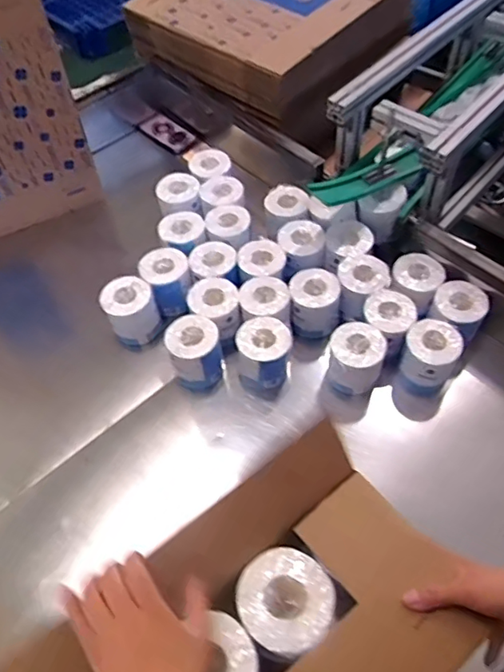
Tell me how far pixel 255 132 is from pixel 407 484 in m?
0.89

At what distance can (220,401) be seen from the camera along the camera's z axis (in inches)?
42.30

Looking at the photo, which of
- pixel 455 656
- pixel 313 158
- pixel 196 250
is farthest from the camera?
pixel 313 158

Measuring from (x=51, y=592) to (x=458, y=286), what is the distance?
91.9cm

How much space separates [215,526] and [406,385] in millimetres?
677

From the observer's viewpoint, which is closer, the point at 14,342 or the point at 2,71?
the point at 2,71

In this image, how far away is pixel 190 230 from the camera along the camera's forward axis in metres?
1.22

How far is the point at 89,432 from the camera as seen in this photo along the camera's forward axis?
1.04m

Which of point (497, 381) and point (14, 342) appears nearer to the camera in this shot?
point (497, 381)

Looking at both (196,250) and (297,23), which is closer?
(196,250)

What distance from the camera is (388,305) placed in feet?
3.51

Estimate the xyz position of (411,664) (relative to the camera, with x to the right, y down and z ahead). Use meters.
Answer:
(0.155, 0.318, 0.518)

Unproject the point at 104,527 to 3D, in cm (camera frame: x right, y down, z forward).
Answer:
(-25.4, 33.0, 93.5)

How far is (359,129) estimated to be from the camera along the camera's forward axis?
121.3 cm

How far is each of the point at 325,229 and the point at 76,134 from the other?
2.034 feet

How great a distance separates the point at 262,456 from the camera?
1.02 meters

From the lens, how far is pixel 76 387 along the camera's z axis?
1.13 meters

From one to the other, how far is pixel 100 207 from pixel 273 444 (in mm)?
810

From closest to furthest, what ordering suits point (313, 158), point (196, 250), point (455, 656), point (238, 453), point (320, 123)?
point (455, 656) < point (238, 453) < point (196, 250) < point (313, 158) < point (320, 123)

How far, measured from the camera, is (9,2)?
1003mm

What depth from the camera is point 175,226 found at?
122.1 cm

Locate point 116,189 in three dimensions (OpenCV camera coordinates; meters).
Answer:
(-0.464, -0.501, 1.899)

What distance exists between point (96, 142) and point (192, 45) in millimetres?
519
